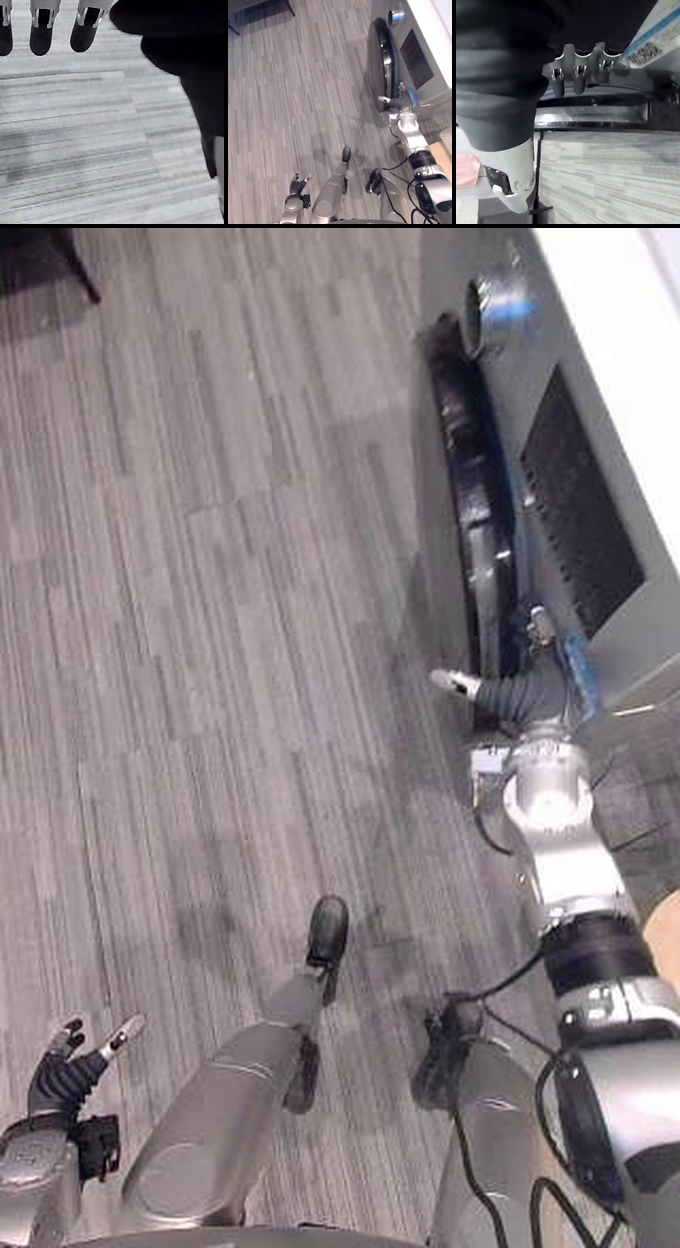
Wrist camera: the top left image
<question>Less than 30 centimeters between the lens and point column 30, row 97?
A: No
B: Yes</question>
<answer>A</answer>
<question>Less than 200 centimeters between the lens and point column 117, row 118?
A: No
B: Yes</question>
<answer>B</answer>
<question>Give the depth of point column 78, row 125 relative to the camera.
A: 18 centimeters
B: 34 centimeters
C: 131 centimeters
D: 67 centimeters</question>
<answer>D</answer>
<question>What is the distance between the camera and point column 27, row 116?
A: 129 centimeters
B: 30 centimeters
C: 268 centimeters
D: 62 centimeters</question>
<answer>D</answer>
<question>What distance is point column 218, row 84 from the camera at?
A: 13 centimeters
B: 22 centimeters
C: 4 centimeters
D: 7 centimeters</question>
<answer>D</answer>
